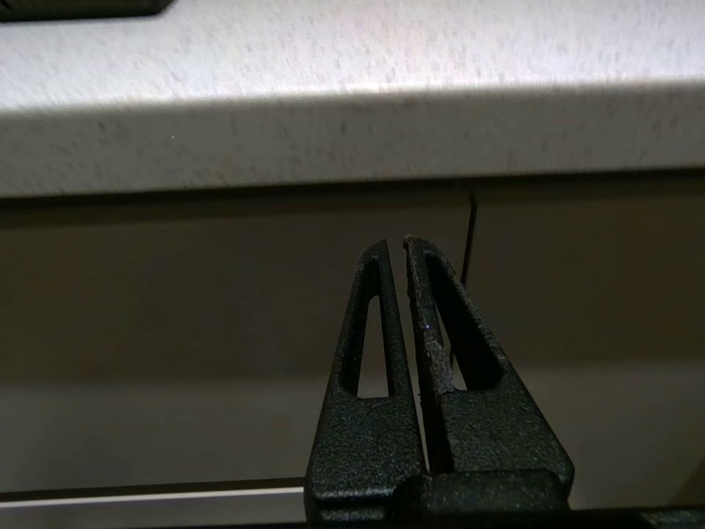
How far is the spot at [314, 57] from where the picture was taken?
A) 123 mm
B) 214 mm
B) 214 mm
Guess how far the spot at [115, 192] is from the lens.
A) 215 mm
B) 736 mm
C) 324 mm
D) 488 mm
A) 215 mm
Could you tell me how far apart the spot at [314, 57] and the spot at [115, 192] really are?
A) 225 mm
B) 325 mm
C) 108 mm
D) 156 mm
C) 108 mm
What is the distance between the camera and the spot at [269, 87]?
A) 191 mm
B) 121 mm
A) 191 mm
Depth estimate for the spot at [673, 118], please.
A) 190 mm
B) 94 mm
A) 190 mm
